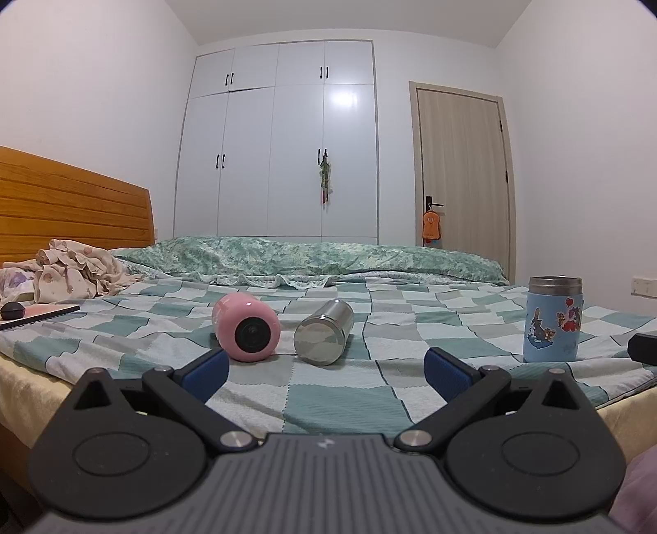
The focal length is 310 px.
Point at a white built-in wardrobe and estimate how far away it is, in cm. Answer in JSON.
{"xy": [265, 108], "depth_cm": 229.3}
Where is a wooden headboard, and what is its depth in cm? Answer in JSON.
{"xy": [106, 221], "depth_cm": 142.5}
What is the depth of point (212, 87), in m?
2.294
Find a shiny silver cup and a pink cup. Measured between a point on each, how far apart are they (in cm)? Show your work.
Shiny silver cup: at (322, 334), depth ≈ 36.8 cm
Pink cup: at (247, 327), depth ≈ 35.5 cm
Difference in the image plane ≈ 9.1 cm
Depth difference = 36.8 - 35.5 = 1.3 cm
Straight-line distance = sqrt(difference in the image plane^2 + depth difference^2) = sqrt(9.1^2 + 1.3^2) = 9.2 cm
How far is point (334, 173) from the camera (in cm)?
230.8
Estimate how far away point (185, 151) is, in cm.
234.5
